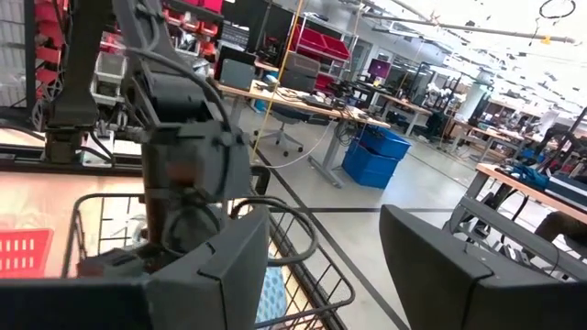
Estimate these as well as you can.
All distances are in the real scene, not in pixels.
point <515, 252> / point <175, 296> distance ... 2.98 m
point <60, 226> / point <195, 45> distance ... 1.86 m
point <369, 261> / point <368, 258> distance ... 0.03 m
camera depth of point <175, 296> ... 0.04 m
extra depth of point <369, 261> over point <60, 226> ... 1.58 m
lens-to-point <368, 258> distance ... 2.07 m
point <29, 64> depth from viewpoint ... 2.12 m
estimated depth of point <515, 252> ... 2.34 m
